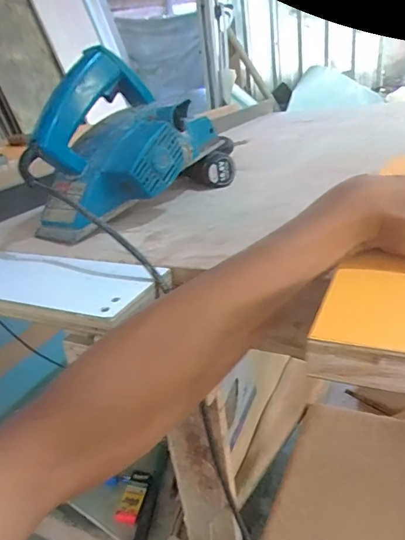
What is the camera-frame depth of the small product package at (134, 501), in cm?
85.7
